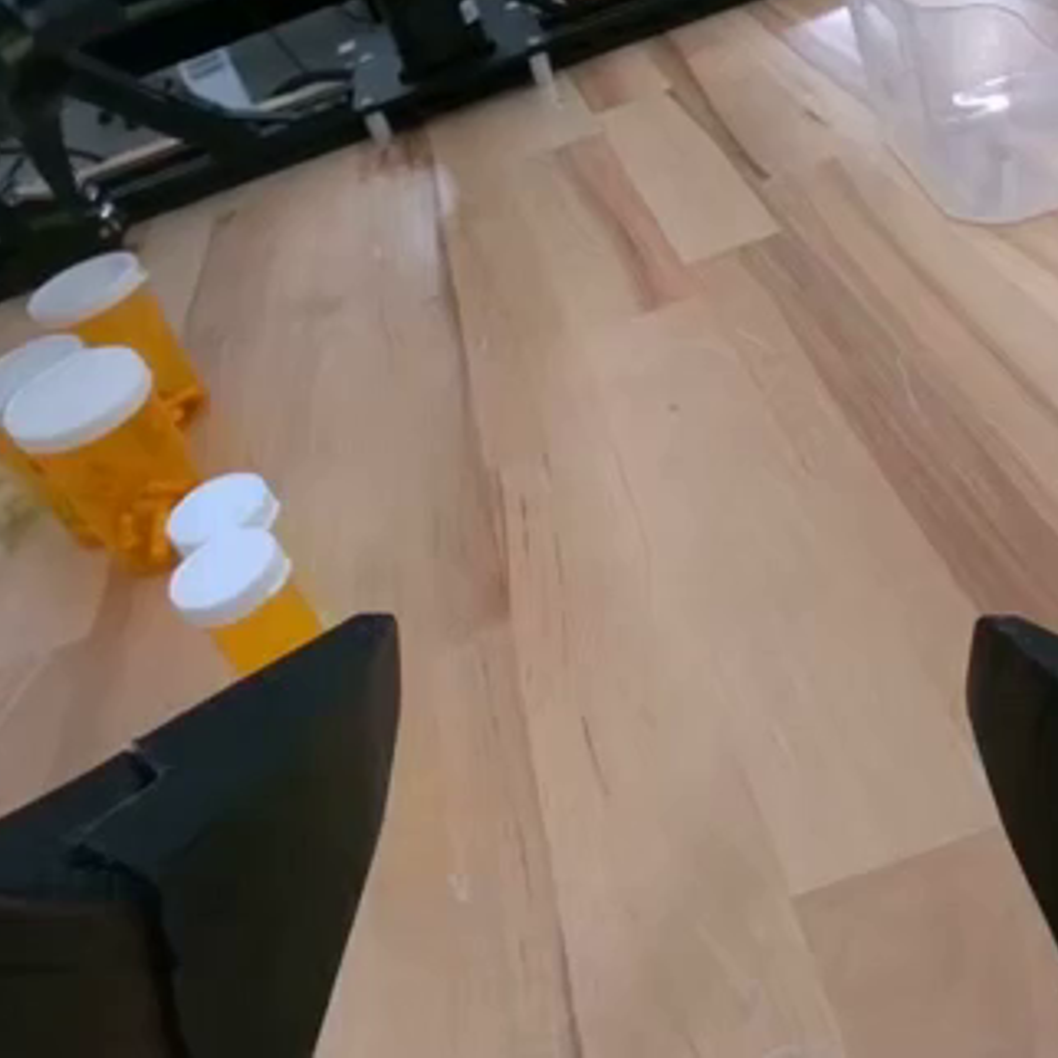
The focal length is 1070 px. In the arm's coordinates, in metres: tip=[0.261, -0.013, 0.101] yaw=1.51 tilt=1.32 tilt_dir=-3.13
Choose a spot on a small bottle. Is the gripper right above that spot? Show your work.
Small bottle: pixel (234, 596)
Where the gripper would land: below the picture
Gap right in the picture: about -0.112 m
Gap up in the picture: about 0.099 m
Picture right, in the arm's axes = (cos(yaw), sin(yaw)) = (cos(1.51), sin(1.51)) = (0.061, 0.998)
Picture up, in the arm's axes = (-sin(yaw), cos(yaw)) = (-0.998, 0.061)
Move = gap right * picture right + gap up * picture up = -0.112 * (0.061, 0.998) + 0.099 * (-0.998, 0.061) = (-0.106, -0.106) m
Target = tip + move = (0.261, -0.013) + (-0.106, -0.106) = (0.155, -0.119) m
Distance to move = sqrt((-0.106)^2 + (-0.106)^2) = 0.150 m
Lined up (within 0.02 m)? 0.150 >= 0.02, so no
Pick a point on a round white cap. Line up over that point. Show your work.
Round white cap: pixel (90, 389)
Where the gripper would land: below the picture
Gap right in the picture: about -0.188 m
Gap up in the picture: about 0.205 m
Picture right, in the arm's axes = (cos(yaw), sin(yaw)) = (cos(1.51), sin(1.51)) = (0.061, 0.998)
Picture up, in the arm's axes = (-sin(yaw), cos(yaw)) = (-0.998, 0.061)
Move = gap right * picture right + gap up * picture up = -0.188 * (0.061, 0.998) + 0.205 * (-0.998, 0.061) = (-0.216, -0.175) m
Target = tip + move = (0.261, -0.013) + (-0.216, -0.175) = (0.045, -0.188) m
Distance to move = sqrt((-0.216)^2 + (-0.175)^2) = 0.278 m
Already lined up (within 0.02 m)? 0.278 >= 0.02, so no
